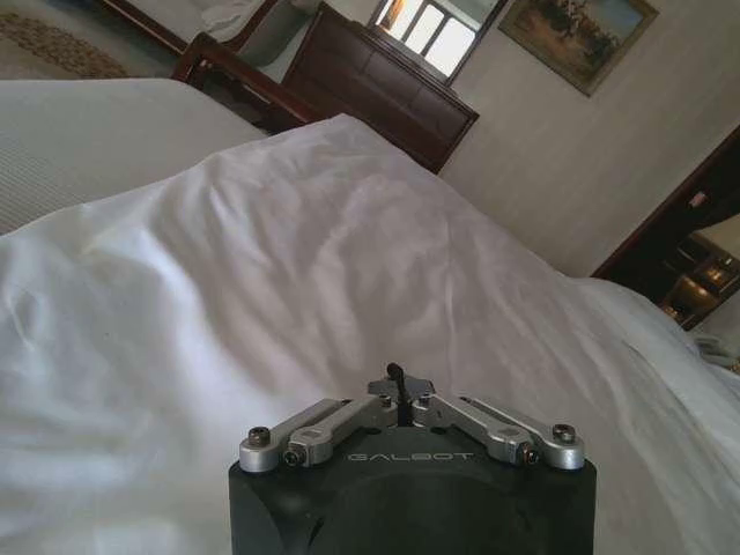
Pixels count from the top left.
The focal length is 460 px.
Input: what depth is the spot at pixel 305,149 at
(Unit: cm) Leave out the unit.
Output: 94.0
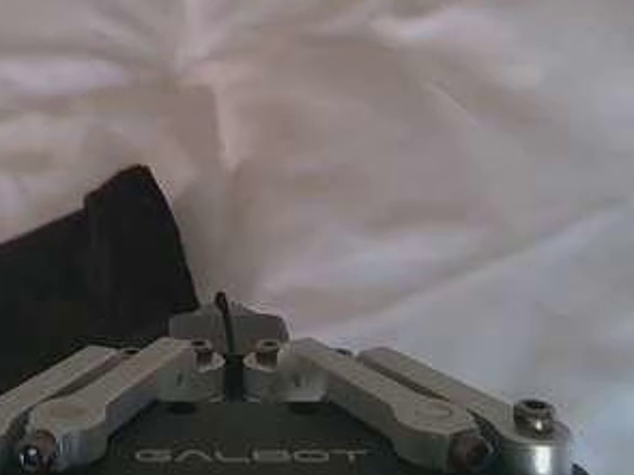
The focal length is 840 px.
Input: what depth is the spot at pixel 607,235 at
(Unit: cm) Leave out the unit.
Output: 28.5
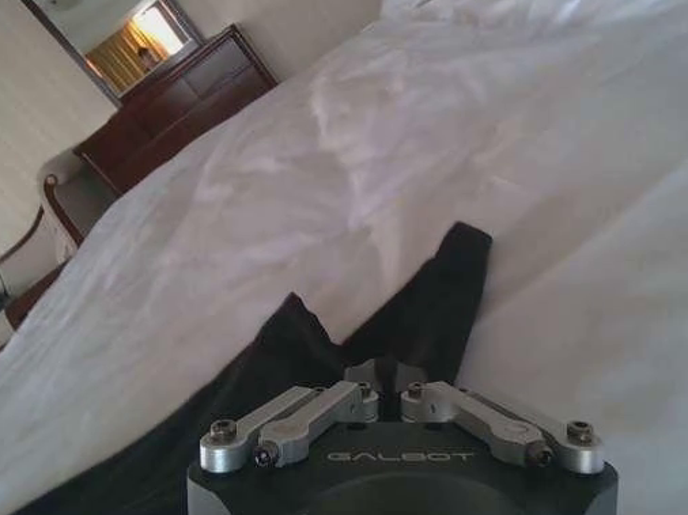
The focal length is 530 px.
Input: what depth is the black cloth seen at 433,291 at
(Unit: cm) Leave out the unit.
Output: 28.7
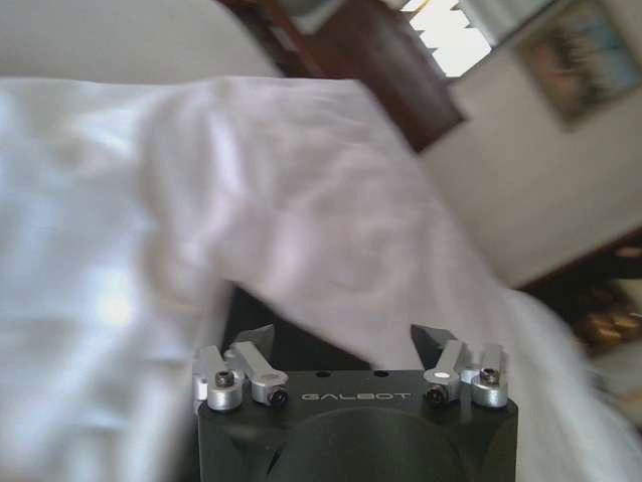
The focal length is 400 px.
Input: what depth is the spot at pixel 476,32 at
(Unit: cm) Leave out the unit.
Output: 290.2
